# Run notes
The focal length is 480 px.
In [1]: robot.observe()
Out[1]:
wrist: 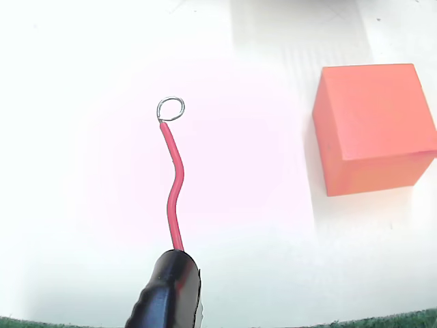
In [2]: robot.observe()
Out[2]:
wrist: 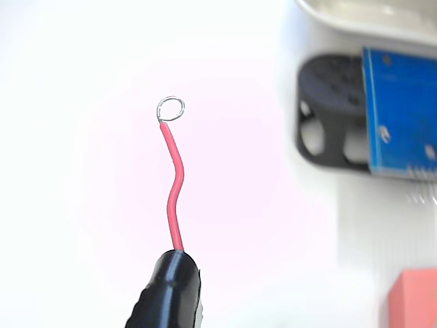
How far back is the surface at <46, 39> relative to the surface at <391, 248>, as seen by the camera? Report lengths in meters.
0.175 m
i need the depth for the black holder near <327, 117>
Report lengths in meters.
0.380 m
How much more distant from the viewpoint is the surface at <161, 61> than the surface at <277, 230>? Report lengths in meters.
0.115 m
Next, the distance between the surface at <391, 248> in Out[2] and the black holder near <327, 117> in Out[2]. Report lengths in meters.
0.120 m
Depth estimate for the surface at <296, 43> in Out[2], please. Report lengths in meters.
0.487 m
